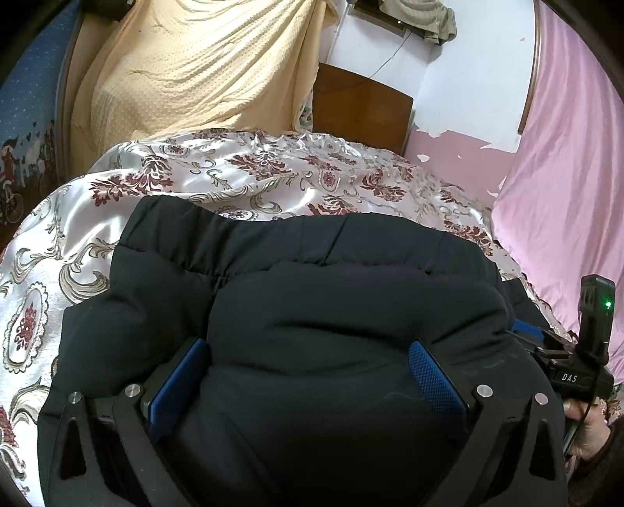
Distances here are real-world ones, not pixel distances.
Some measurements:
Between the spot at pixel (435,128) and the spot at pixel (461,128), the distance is 234 millimetres.
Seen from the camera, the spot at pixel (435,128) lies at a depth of 1193 millimetres.
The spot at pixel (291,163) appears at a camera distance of 556 millimetres.
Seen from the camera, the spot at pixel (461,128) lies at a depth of 992 millimetres.
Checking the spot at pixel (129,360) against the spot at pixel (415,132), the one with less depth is the spot at pixel (129,360).
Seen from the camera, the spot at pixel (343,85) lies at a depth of 1131 millimetres.
